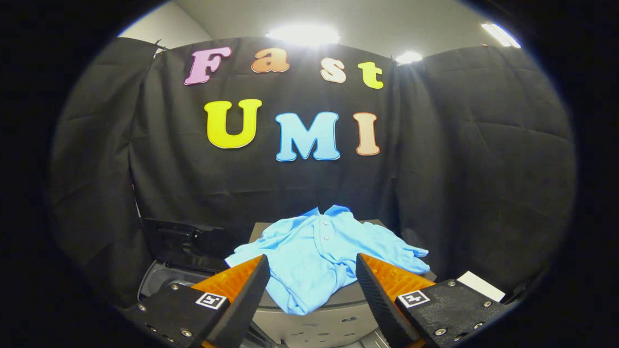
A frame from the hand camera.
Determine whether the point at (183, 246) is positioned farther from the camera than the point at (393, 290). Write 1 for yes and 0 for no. 1
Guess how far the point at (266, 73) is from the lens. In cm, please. 89.5 centimetres
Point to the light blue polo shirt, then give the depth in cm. (319, 254), 31.9 centimetres
